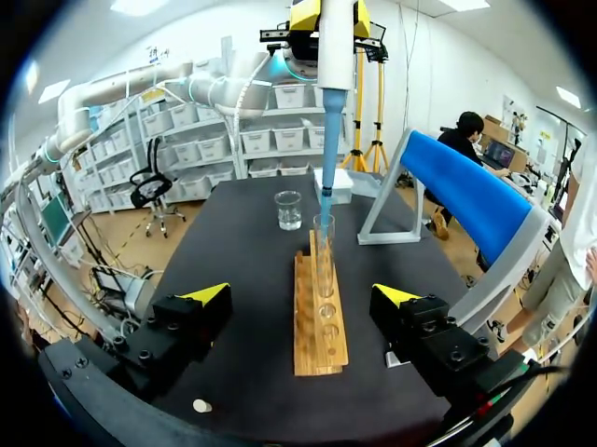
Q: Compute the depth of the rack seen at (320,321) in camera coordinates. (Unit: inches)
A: It's roughly 8.5 inches from the lens.
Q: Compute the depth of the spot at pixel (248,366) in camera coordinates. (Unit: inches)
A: It's roughly 9.0 inches from the lens.
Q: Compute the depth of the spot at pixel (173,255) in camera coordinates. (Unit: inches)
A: It's roughly 16.9 inches from the lens.
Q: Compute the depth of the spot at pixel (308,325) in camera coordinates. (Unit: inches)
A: It's roughly 10.9 inches from the lens.
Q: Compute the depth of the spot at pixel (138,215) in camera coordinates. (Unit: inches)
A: It's roughly 80.6 inches from the lens.
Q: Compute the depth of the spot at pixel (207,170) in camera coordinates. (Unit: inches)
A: It's roughly 81.5 inches from the lens.
